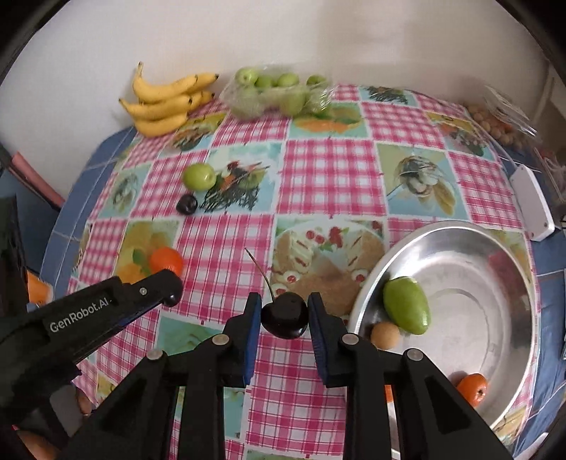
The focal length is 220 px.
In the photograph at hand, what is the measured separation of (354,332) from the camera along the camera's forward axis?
149 mm

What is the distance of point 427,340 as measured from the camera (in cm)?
15.8

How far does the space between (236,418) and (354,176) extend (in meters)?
0.30

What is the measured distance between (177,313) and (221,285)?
0.06 metres

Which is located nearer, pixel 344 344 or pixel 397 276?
pixel 344 344

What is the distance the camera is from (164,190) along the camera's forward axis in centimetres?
30.1

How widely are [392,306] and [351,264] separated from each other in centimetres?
6.1

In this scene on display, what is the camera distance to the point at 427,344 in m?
0.16

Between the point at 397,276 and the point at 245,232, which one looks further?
the point at 245,232

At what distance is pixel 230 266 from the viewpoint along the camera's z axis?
227 millimetres

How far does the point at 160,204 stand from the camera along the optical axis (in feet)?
0.95

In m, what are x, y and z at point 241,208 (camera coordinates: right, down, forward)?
(-0.049, -0.041, 0.255)

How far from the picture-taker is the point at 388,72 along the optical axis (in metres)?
0.30

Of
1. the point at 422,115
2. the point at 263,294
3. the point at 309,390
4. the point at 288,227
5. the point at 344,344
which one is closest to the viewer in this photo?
the point at 344,344

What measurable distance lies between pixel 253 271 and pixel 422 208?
20.5 centimetres

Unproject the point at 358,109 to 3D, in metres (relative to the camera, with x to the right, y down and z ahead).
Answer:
(0.131, -0.229, 0.304)

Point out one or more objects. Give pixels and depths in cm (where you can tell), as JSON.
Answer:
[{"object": "stemmed cherry", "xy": [285, 317], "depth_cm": 11.8}, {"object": "metal bowl", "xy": [513, 283]}, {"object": "checked tablecloth", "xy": [329, 170], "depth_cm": 25.5}, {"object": "white wall", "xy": [318, 35]}]

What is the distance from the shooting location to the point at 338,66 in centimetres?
31.4
